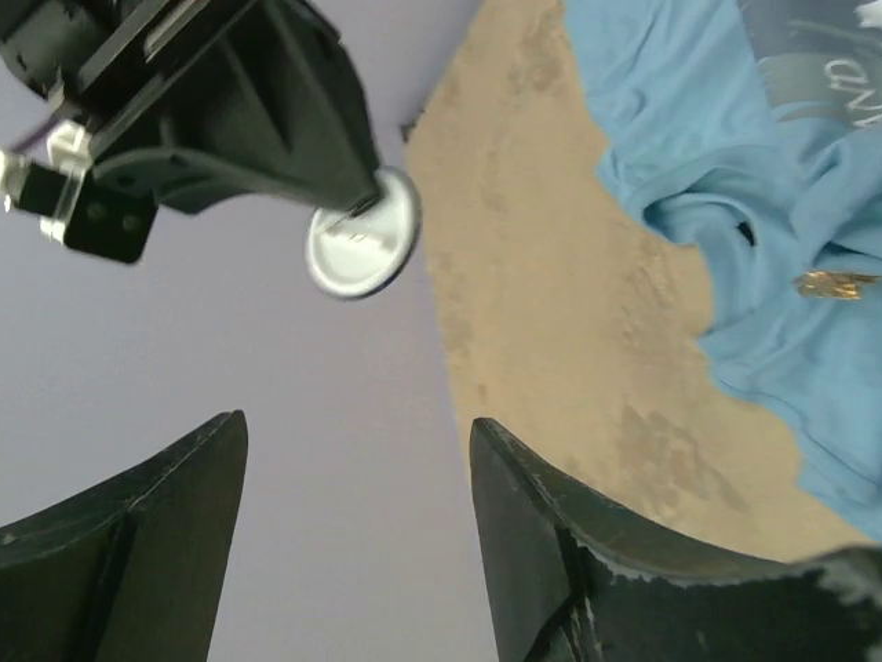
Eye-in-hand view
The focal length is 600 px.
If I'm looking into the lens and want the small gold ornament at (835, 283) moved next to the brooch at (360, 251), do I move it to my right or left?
right
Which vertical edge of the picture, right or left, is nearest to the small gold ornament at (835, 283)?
right
